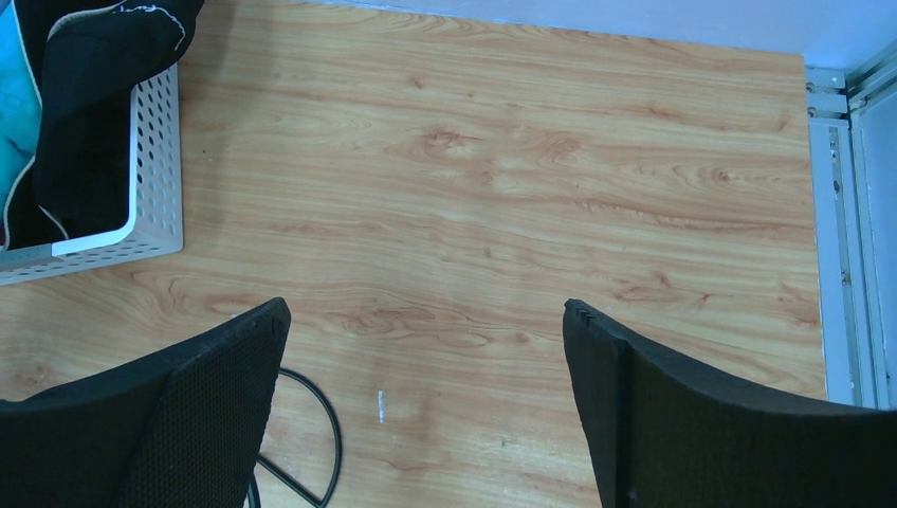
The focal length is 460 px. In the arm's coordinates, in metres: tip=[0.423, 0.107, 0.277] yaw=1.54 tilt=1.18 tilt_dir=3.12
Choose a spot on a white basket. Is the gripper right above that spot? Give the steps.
White basket: pixel (147, 237)
Going straight down, the gripper lands at: (442, 364)
Error right in the image ≈ -0.246 m
Error up in the image ≈ 0.096 m
Image right, in the arm's axes = (cos(yaw), sin(yaw)) = (cos(1.54), sin(1.54)) = (0.031, 1.000)
Image up, in the arm's axes = (-sin(yaw), cos(yaw)) = (-1.000, 0.031)
Move = error right · image right + error up · image up = -0.246 · (0.031, 1.000) + 0.096 · (-1.000, 0.031) = (-0.104, -0.243) m
Target = tip + move = (0.423, 0.107) + (-0.104, -0.243) = (0.319, -0.136) m
Length of the move = √((-0.104)² + (-0.243)²) = 0.264 m
Lined up (within 0.02 m)? 0.264 ≥ 0.02, so no
